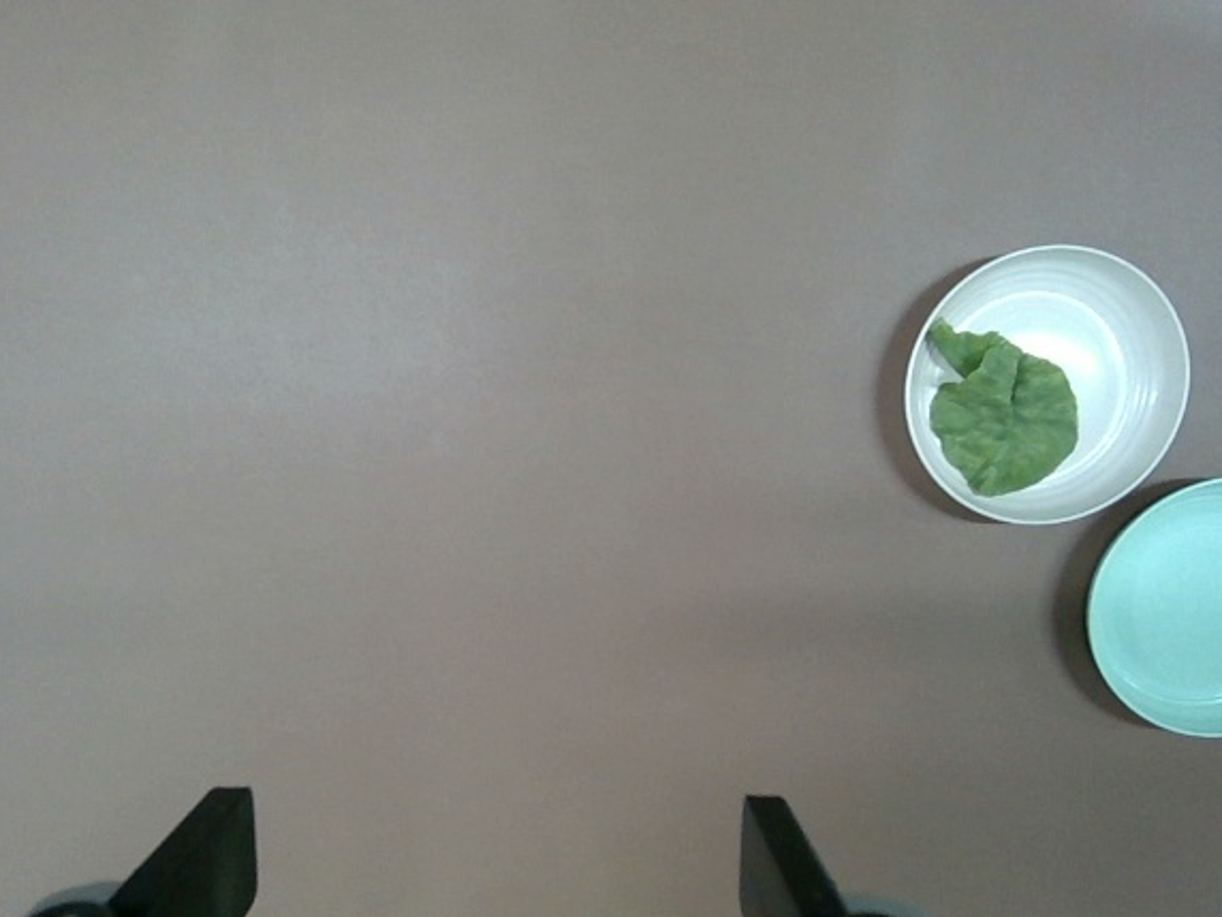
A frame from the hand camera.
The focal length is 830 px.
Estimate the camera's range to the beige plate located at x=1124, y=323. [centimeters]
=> Around 58.9 cm.
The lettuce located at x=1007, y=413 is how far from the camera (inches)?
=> About 23.6 in from the camera.
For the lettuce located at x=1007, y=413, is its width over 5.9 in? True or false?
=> False
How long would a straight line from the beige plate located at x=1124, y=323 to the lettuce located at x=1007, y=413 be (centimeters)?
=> My estimate is 10.2 cm.
